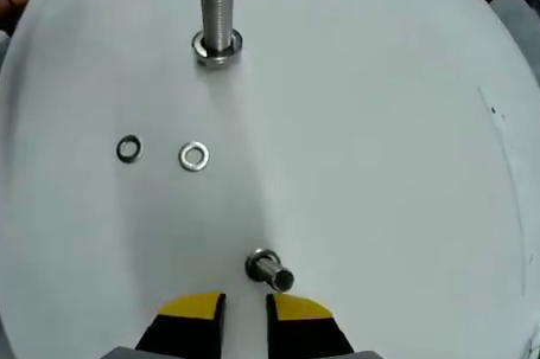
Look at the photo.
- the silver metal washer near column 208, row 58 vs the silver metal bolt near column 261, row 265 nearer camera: The silver metal bolt
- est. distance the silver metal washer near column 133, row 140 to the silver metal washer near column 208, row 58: 75 millimetres
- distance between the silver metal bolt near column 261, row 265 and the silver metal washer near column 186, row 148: 85 millimetres
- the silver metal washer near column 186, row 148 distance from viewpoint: 157 millimetres
